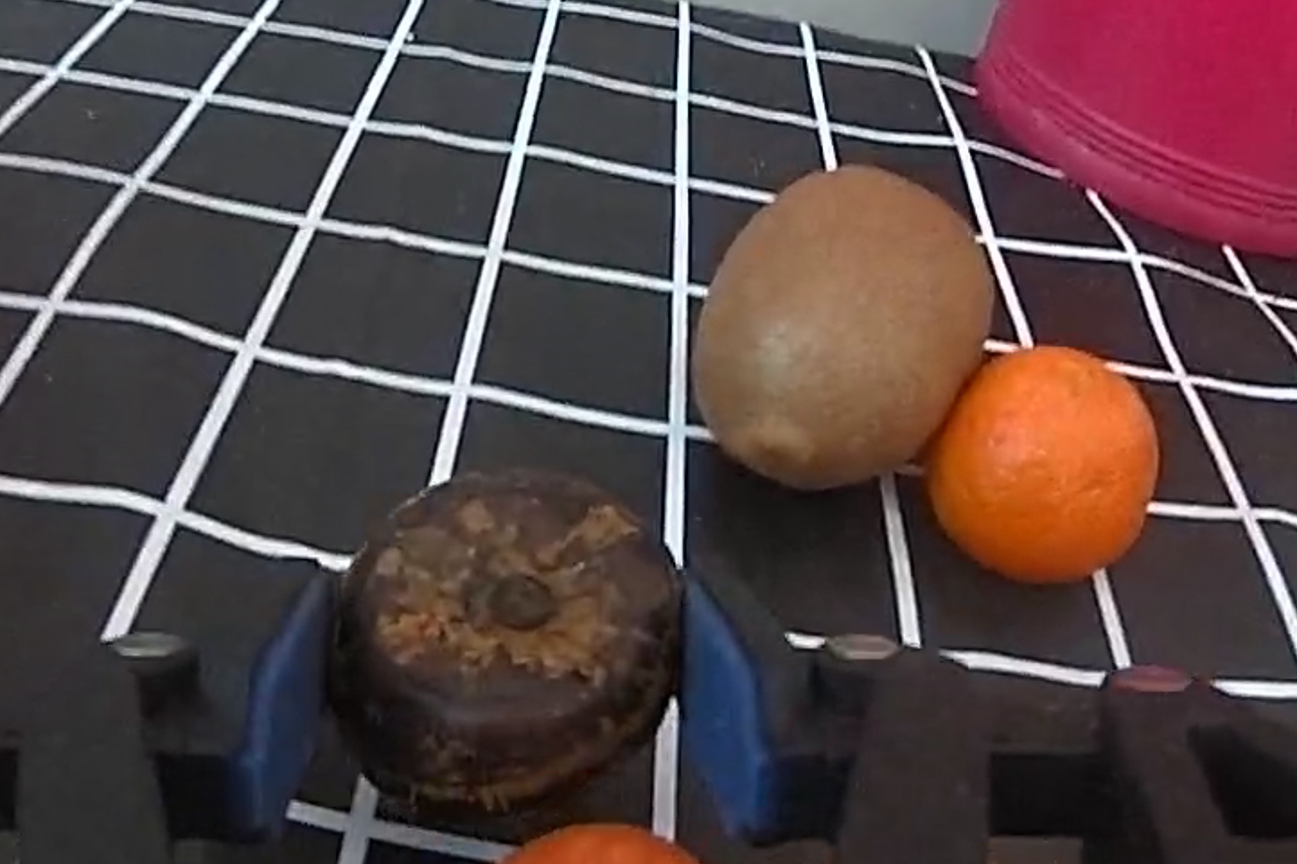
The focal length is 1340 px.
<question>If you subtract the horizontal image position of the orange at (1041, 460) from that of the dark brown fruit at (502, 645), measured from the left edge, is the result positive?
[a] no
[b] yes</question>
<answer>a</answer>
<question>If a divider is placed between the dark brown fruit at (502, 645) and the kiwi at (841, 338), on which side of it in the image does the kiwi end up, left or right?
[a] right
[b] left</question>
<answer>a</answer>
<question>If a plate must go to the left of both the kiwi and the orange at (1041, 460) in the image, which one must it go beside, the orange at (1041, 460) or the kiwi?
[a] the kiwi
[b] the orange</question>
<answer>a</answer>
